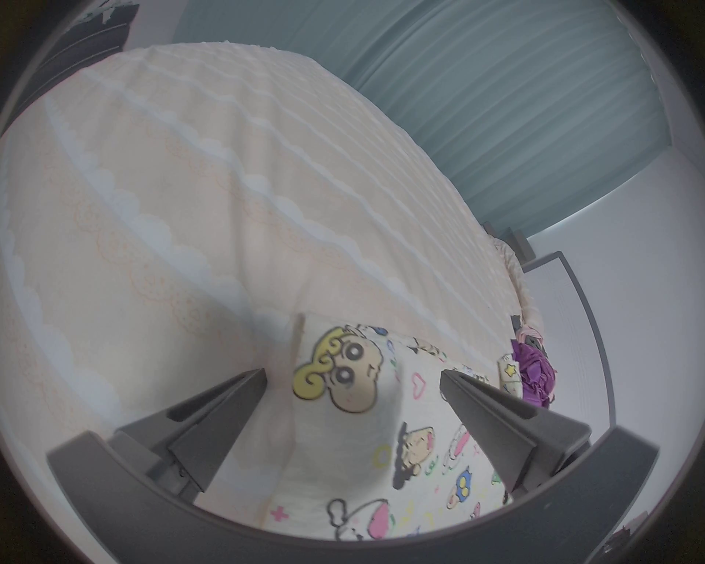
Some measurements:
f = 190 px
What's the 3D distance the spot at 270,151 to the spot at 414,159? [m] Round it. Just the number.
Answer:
0.52
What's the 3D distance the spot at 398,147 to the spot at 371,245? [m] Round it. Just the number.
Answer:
0.46
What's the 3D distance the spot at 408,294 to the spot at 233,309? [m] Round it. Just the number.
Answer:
0.14
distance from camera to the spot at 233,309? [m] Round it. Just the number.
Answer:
0.08
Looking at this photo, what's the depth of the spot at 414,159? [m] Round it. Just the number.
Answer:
0.50
